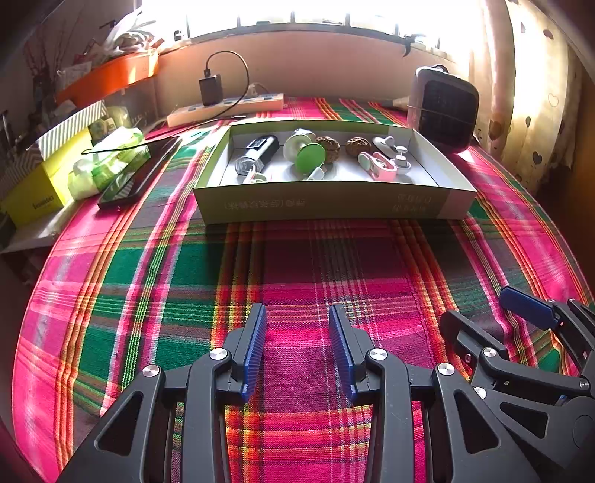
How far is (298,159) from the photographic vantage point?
7.98 inches

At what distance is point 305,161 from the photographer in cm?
20.6

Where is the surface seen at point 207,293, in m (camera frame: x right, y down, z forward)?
(-0.057, 0.026, 0.138)

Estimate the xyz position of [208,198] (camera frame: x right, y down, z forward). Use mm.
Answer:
(-64, -39, 154)

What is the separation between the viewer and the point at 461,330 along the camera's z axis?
95mm

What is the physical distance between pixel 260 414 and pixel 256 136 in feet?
0.91

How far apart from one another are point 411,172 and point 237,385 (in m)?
0.26

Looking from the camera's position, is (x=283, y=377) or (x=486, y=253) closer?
(x=283, y=377)

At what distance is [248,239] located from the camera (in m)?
0.17

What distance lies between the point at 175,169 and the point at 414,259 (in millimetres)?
278

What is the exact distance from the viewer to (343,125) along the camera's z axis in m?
0.25

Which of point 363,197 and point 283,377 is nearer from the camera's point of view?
point 283,377

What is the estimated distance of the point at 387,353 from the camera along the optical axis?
76 mm

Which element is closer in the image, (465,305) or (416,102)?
(465,305)

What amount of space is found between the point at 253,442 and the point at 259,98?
516 mm

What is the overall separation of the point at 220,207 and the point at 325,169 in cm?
11.9

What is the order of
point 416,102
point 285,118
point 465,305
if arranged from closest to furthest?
point 465,305 < point 416,102 < point 285,118

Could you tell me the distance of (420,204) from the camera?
0.17 meters

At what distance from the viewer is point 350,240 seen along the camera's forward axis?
16.5 centimetres

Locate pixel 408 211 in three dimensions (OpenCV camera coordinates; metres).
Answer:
(0.092, -0.034, 0.173)

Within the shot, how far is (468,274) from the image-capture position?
5.64 inches

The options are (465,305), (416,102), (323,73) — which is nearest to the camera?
(465,305)
